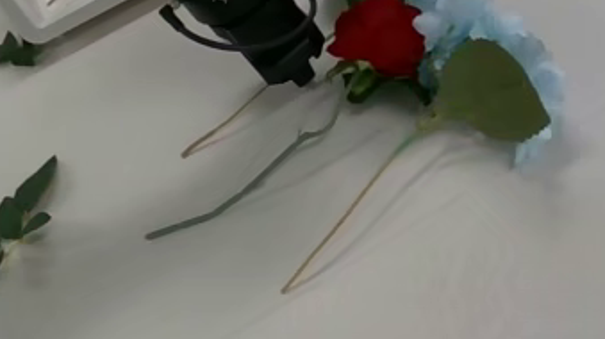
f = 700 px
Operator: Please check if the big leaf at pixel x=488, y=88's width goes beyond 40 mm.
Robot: Yes.
